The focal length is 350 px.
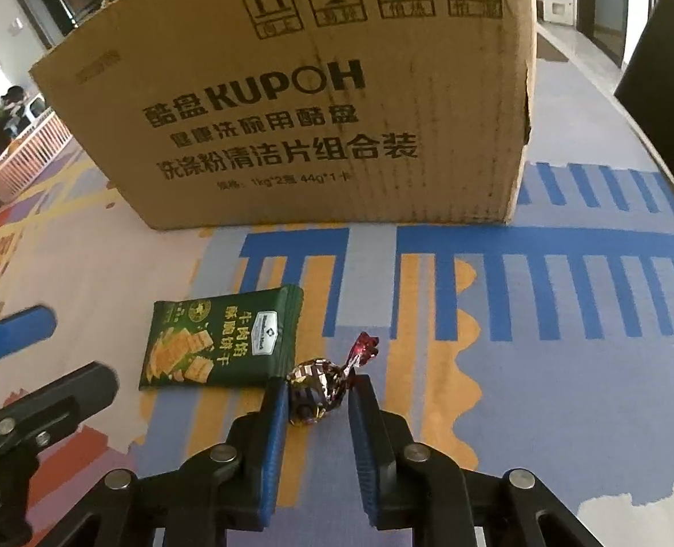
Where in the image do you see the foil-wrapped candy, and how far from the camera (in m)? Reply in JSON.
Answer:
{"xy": [316, 387], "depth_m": 0.118}

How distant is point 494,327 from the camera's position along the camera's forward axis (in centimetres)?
13.9

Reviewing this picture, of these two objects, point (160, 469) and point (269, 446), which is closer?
point (269, 446)

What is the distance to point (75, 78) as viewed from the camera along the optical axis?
0.115 metres

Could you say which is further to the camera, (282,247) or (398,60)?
(282,247)

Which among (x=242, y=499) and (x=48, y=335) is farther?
(x=48, y=335)

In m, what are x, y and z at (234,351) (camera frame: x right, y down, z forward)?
(-0.044, 0.034, 0.147)

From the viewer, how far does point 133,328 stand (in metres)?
0.185

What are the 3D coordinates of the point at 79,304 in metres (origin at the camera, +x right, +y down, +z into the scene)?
(-0.191, 0.021, 0.211)

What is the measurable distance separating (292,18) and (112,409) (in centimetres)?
20.3

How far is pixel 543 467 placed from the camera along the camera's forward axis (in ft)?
0.333

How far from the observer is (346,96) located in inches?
4.71

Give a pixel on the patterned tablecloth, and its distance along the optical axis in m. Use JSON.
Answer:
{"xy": [571, 384], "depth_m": 0.116}

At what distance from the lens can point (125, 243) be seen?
0.773ft

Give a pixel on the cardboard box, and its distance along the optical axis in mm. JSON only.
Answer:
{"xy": [302, 103], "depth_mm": 125}

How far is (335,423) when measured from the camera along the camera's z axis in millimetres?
132

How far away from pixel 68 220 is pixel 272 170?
0.288m

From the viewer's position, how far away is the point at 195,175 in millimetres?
172

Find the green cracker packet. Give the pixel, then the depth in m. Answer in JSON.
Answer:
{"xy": [222, 341], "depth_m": 0.152}

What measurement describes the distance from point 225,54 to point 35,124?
0.803 m

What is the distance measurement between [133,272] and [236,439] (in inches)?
7.01
